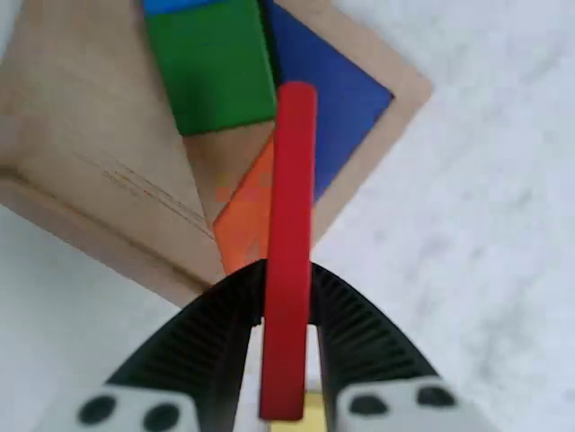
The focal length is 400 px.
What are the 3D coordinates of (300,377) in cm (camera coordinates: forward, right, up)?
(9.0, 0.1, -3.6)

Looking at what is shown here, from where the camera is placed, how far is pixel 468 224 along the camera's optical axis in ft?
0.500

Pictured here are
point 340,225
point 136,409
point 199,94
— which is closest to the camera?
point 136,409

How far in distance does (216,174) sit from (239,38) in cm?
4.4

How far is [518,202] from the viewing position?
149 mm

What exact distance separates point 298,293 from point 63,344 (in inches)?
5.40

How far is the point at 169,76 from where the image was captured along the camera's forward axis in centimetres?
12.8

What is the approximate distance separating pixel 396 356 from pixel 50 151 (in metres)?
0.133

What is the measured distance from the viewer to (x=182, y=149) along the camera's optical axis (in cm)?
14.3

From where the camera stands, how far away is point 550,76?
13.3 cm

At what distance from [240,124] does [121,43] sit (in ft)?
0.148

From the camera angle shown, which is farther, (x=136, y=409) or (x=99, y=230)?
(x=99, y=230)

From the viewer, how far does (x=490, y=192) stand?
148 mm

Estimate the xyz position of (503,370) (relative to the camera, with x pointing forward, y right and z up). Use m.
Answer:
(0.177, 0.090, -0.067)

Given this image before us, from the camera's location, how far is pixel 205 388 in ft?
0.266

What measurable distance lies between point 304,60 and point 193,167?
5.1 centimetres

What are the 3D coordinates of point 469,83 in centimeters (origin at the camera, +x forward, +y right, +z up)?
(13.5, 5.7, 4.4)

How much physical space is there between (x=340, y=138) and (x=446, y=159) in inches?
1.56

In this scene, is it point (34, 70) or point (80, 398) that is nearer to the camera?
point (80, 398)

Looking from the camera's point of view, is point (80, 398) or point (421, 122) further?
point (421, 122)

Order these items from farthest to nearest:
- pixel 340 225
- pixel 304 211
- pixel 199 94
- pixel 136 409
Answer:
1. pixel 340 225
2. pixel 199 94
3. pixel 304 211
4. pixel 136 409

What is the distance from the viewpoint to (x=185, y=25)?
0.122m

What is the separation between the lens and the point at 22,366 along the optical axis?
0.183m
